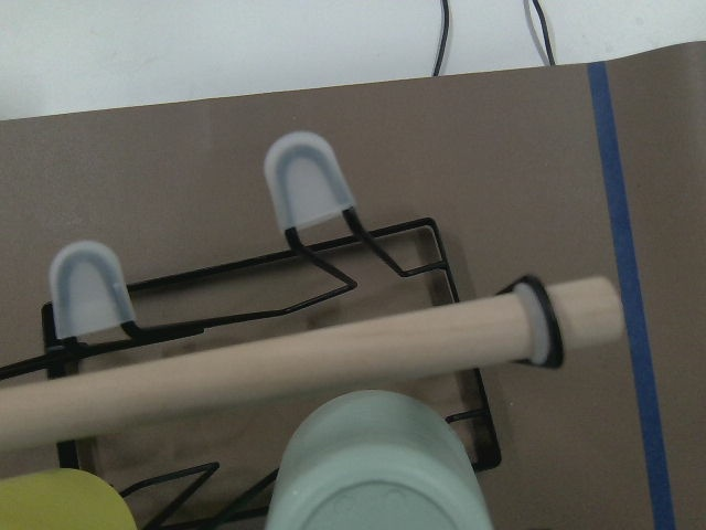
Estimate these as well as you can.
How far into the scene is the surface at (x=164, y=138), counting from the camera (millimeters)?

316

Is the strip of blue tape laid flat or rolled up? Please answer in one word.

Flat

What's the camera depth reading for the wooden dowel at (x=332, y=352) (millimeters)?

106

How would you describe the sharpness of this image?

Slightly soft and grainy

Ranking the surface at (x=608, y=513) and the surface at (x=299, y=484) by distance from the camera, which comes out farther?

surface at (x=608, y=513)

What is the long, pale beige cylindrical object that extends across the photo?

It is a wooden rod or dowel.

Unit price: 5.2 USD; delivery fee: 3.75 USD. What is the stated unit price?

5.2 USD

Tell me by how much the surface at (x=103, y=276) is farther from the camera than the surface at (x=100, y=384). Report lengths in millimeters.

25

